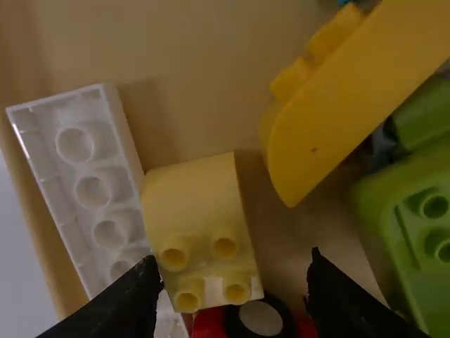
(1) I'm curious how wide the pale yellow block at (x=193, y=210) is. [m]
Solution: 0.029 m
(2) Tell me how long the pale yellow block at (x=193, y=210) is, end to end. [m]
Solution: 0.048 m
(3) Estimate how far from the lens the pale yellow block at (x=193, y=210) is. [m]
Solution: 0.081 m
